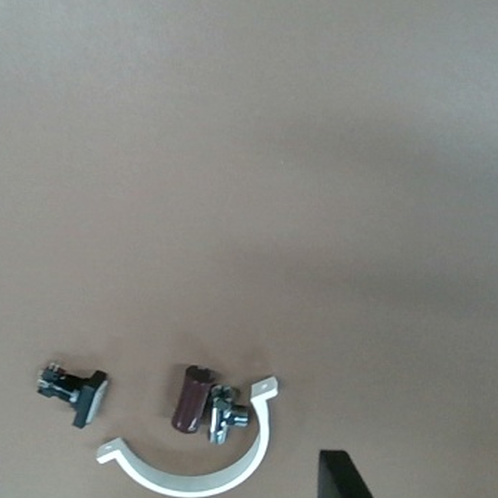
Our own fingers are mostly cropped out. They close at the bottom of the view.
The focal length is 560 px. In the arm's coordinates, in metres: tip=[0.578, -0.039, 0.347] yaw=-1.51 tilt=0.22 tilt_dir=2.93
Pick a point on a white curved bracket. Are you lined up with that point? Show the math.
White curved bracket: pixel (163, 482)
Where the gripper would land: (199, 223)
Error right in the picture ≈ -0.042 m
Error up in the picture ≈ -0.275 m
Picture right, in the arm's axes = (cos(yaw), sin(yaw)) = (cos(-1.51), sin(-1.51)) = (0.061, -0.998)
Picture up, in the arm's axes = (-sin(yaw), cos(yaw)) = (0.998, 0.061)
Move = error right × picture right + error up × picture up = -0.042 × (0.061, -0.998) + (-0.275) × (0.998, 0.061) = (-0.277, 0.025) m
New position = tip + move = (0.578, -0.039) + (-0.277, 0.025) = (0.301, -0.014) m
Distance to move = √((-0.277)² + 0.025²) = 0.278 m
Lined up (within 0.02 m)? 0.278 ≥ 0.02, so no
